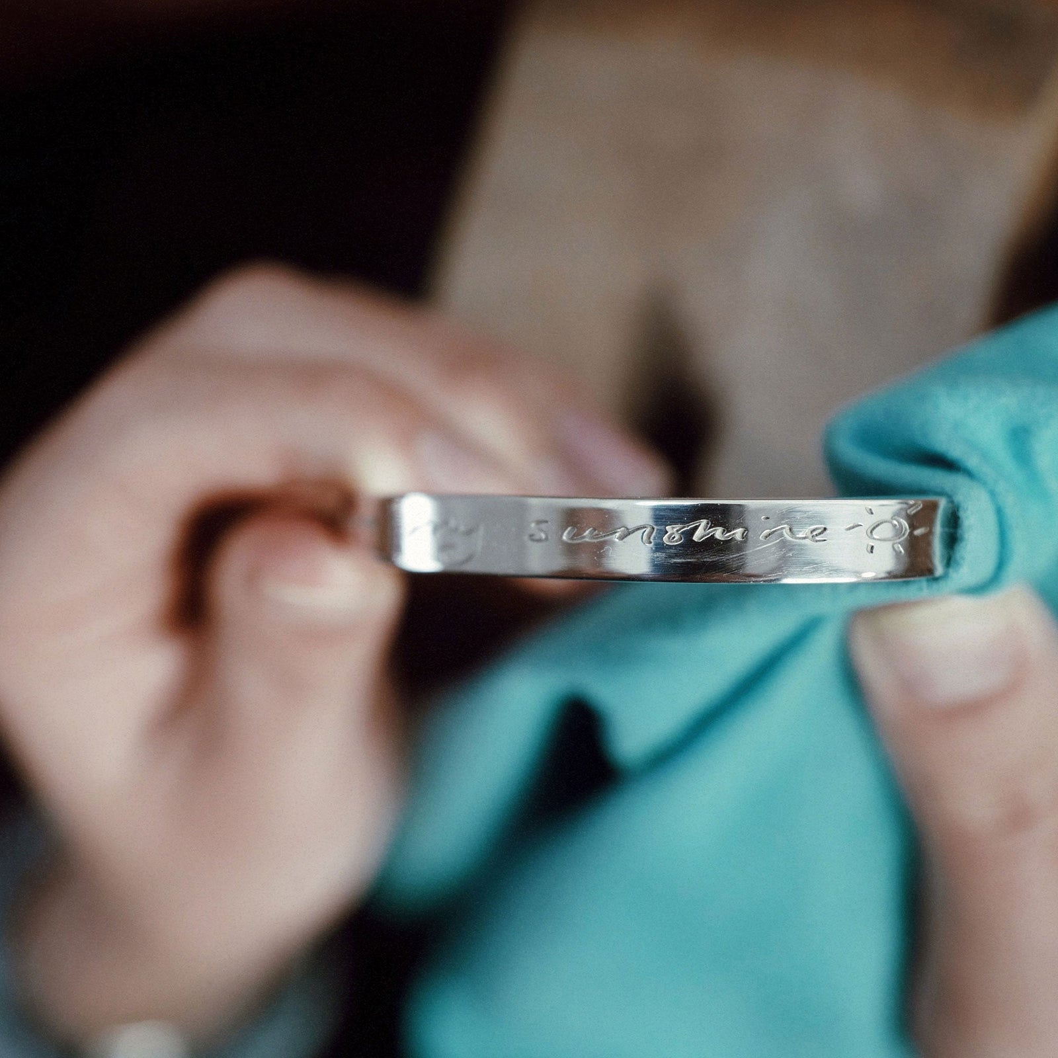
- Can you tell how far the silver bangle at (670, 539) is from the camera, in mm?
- ~136 millimeters.
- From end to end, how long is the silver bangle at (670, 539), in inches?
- ~2.3 inches.
